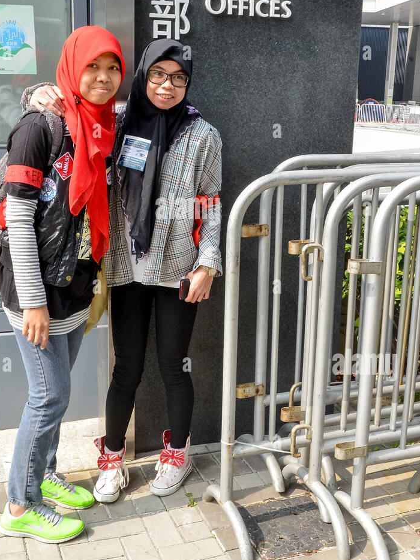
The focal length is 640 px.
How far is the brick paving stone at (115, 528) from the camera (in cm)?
282.2
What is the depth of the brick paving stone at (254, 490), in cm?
312.9
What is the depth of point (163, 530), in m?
2.824
